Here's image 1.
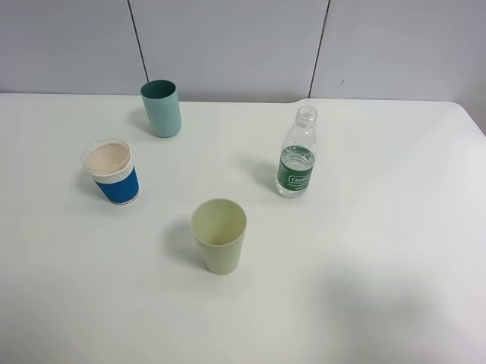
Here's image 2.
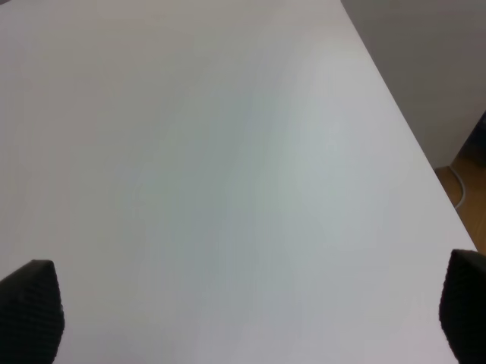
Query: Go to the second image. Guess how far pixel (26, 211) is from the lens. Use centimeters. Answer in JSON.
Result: {"result_cm": 36.6}
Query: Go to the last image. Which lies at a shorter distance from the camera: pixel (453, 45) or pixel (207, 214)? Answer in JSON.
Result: {"result": "pixel (207, 214)"}
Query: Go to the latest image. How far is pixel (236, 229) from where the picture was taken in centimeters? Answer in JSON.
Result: {"result_cm": 37.1}
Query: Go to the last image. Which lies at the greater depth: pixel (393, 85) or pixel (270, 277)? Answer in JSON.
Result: {"result": "pixel (393, 85)"}
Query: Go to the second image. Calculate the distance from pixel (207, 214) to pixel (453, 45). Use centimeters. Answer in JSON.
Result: {"result_cm": 70.1}
